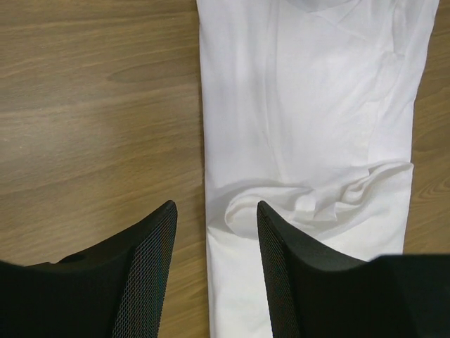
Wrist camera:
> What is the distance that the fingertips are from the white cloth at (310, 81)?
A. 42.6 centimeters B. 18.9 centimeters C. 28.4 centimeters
B
